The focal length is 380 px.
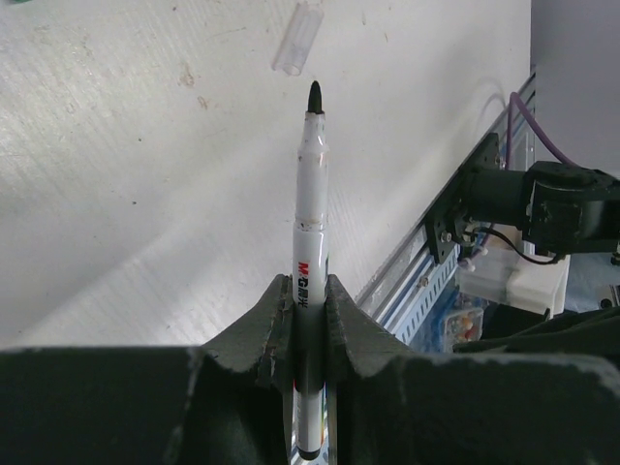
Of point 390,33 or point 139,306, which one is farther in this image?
point 390,33

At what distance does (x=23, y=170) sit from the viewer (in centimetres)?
13.4

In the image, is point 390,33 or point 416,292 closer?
point 390,33

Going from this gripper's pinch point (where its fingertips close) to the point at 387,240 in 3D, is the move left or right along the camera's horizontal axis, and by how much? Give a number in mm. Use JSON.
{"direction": "right", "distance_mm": 68}

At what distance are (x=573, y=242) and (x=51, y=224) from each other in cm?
41.2

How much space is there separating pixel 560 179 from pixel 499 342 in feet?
0.899

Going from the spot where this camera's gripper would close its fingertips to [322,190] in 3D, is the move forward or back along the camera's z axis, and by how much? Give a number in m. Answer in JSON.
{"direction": "back", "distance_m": 0.052}

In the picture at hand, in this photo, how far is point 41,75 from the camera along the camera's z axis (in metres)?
0.133

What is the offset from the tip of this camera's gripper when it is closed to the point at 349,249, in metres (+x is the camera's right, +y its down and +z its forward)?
(0.030, -0.008, 0.145)

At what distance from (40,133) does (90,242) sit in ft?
0.147

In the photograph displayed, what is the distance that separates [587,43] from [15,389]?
728 millimetres

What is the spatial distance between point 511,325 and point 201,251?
0.595 m

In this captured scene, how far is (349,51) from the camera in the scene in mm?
254

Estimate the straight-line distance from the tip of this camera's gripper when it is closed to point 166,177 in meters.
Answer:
0.084

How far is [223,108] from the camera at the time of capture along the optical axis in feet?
0.623

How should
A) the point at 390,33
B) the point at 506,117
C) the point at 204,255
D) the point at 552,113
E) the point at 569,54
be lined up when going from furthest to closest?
the point at 552,113, the point at 569,54, the point at 506,117, the point at 390,33, the point at 204,255

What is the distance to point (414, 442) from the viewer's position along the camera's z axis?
3.2 centimetres

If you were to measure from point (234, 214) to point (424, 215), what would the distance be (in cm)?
24.5

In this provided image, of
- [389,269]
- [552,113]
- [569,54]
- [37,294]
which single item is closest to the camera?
[37,294]

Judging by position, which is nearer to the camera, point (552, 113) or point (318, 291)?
point (318, 291)

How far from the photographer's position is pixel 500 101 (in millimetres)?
499

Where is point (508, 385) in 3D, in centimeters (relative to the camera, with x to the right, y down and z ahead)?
(1.7, 1.2, 3.2)

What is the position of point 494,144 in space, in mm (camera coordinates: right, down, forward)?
(238, -119, 489)

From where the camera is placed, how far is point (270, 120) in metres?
0.214

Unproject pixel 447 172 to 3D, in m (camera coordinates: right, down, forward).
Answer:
(0.147, -0.068, 0.408)

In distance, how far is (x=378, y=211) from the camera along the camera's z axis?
1.040 ft

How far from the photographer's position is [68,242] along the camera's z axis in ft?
0.488
